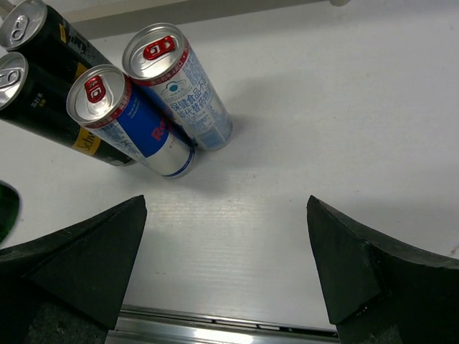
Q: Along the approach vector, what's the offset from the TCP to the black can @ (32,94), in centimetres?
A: Approximately 10.0cm.
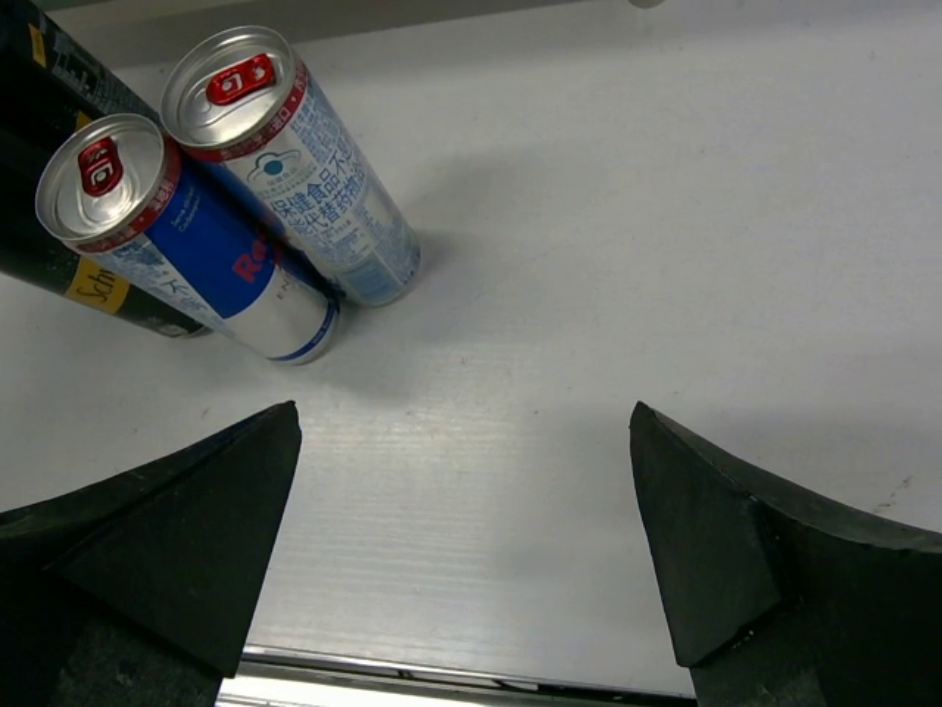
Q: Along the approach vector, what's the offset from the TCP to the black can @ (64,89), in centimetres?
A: Approximately 15.6cm.
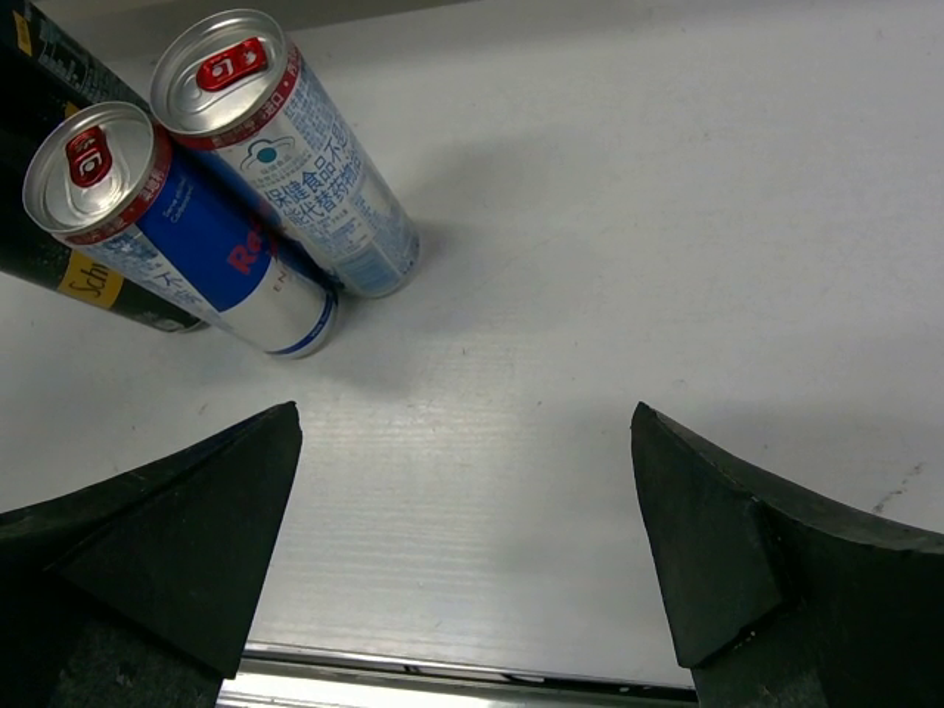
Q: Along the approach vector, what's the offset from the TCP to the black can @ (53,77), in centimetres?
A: Approximately 15.6cm.
